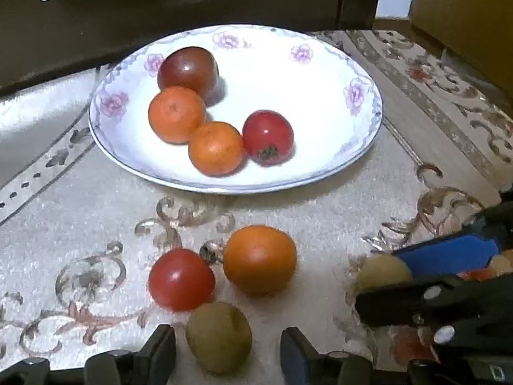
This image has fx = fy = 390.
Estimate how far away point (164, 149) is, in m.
0.23
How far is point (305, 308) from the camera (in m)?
0.18
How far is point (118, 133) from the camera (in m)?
0.22
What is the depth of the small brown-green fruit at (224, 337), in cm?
15.8
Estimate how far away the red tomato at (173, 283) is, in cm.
16.5
